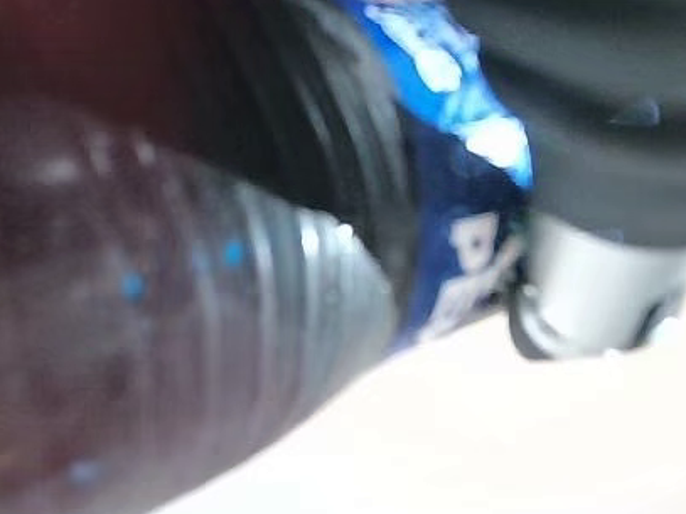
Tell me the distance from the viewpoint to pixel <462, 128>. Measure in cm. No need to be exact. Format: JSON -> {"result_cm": 8}
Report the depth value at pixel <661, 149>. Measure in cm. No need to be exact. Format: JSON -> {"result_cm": 6}
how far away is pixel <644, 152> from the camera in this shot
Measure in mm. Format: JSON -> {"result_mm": 62}
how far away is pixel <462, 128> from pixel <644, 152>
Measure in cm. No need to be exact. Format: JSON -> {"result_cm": 3}
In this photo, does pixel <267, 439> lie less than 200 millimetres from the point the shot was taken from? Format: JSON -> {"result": true}
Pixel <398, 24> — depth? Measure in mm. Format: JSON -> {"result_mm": 83}
